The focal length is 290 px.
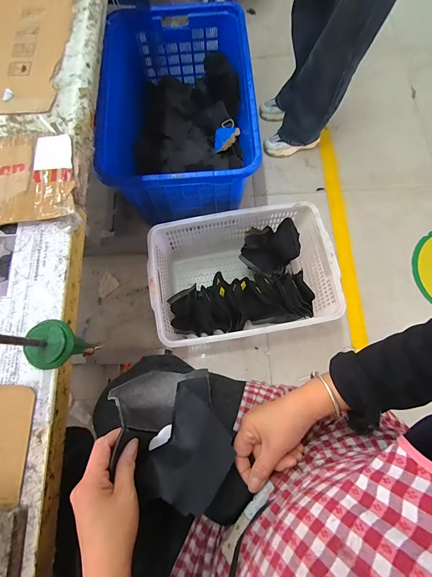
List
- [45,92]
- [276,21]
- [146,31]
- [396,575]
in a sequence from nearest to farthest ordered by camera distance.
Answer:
1. [396,575]
2. [45,92]
3. [146,31]
4. [276,21]

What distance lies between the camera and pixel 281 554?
0.707 feet

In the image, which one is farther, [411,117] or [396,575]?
[411,117]

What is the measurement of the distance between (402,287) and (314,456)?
1.018 metres

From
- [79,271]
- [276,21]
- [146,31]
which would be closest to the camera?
[79,271]

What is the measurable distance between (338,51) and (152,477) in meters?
1.227

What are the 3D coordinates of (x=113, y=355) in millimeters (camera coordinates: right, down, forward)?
(-399, 259, 1142)

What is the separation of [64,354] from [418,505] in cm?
37.4

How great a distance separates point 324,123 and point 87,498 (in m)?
1.370

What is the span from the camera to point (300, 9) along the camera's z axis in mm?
1007

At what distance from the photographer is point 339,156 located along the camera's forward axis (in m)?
1.308

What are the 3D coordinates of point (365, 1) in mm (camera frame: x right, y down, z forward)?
(411, -787, 807)

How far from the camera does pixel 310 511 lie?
0.734ft

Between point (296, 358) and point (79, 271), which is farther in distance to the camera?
point (296, 358)

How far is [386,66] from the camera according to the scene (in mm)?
1362

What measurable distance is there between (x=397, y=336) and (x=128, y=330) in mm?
991

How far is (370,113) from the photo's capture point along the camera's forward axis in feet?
4.500

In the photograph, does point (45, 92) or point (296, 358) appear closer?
point (45, 92)

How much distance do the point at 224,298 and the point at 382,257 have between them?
2.324ft

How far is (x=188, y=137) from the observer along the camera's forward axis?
1.224 metres

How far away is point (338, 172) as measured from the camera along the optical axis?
1296 mm

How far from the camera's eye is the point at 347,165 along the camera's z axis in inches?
51.31

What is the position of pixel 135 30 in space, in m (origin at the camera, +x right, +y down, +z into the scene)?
(-0.338, -1.082, 1.234)
